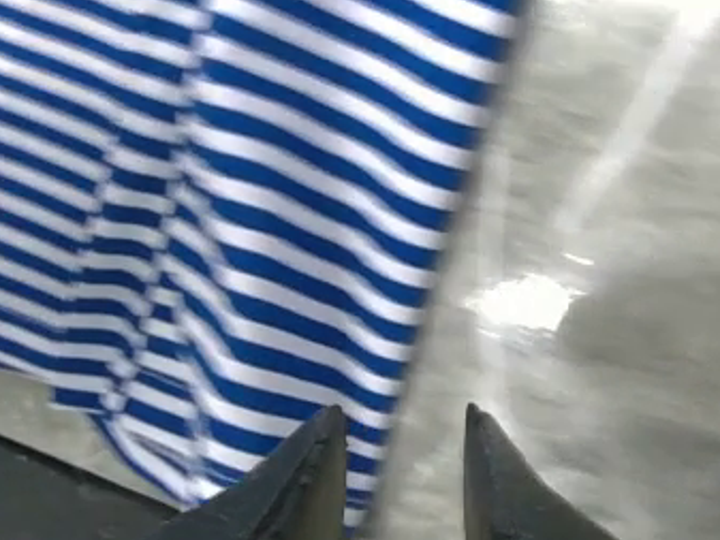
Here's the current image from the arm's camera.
What's the along-axis gap between the gripper tips and the striped fabric at 240,24?
Options: 2.1 cm | 4.4 cm | 1.0 cm | 9.6 cm
-> 9.6 cm
How far is the striped fabric at 240,24 displaced sideways from the gripper fingers?
Options: right by 4.0 cm | left by 4.0 cm
-> left by 4.0 cm
